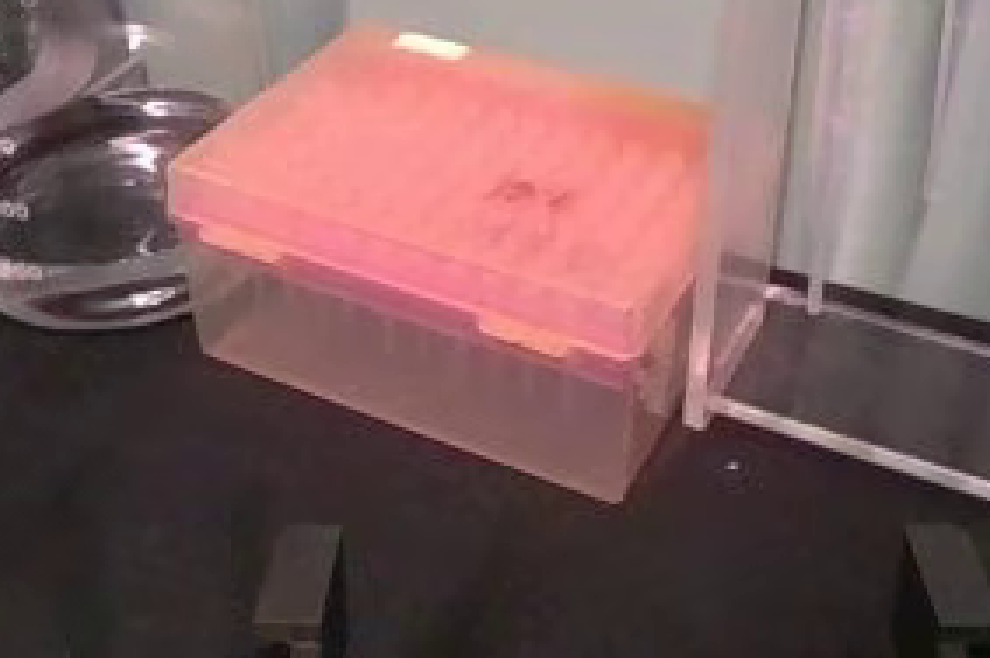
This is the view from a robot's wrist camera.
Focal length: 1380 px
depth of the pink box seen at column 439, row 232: 292 mm
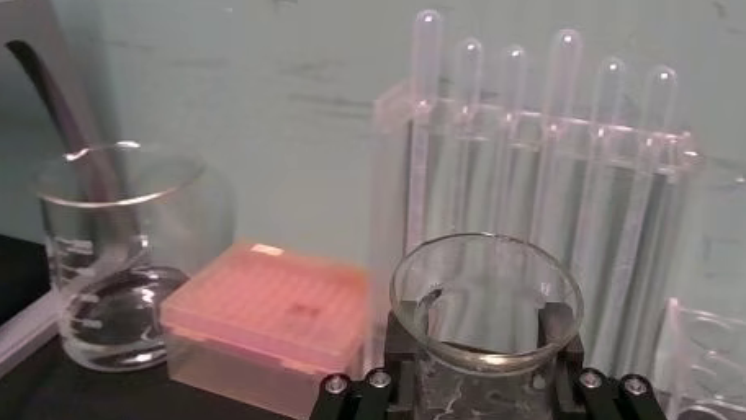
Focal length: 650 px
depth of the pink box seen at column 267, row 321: 366 mm
